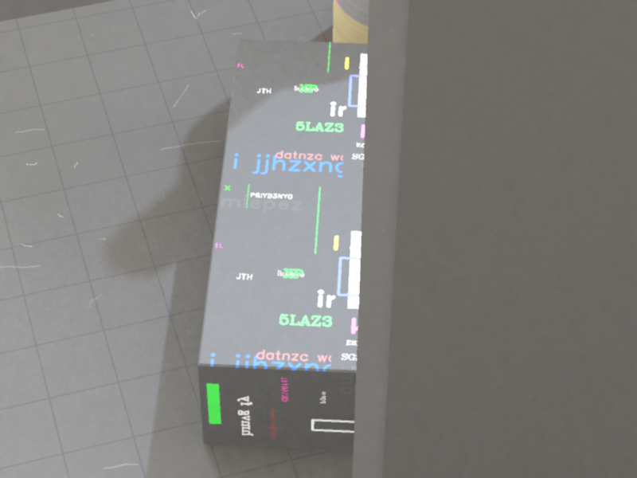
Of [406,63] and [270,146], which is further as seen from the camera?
[270,146]

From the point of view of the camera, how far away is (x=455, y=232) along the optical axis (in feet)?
1.46

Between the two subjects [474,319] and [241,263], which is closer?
[474,319]

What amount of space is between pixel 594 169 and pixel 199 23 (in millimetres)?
618

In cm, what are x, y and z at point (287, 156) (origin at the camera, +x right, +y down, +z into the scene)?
(-1.5, -4.1, 85.9)

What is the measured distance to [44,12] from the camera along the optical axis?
1.39 m

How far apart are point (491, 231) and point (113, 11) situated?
0.62 m

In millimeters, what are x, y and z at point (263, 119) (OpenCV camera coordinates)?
(-27, -60, 876)

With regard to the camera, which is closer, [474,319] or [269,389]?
[474,319]

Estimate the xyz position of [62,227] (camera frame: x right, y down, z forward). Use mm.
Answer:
(-133, -6, 908)

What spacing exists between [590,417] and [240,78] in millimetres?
437

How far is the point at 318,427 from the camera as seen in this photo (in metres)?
0.80

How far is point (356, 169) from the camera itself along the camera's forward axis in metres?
0.85

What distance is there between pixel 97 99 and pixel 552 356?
541 millimetres

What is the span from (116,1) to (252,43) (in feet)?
0.48

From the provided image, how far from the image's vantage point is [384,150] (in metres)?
0.43

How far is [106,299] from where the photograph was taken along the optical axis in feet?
2.87

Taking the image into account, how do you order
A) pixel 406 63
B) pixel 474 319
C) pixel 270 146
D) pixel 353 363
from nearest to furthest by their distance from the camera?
1. pixel 406 63
2. pixel 474 319
3. pixel 353 363
4. pixel 270 146

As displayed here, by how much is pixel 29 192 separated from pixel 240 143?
131 mm

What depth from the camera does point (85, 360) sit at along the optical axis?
0.85 metres

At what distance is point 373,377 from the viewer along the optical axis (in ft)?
1.62

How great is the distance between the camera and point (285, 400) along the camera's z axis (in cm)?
78.7

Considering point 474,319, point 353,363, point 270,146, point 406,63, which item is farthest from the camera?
point 270,146
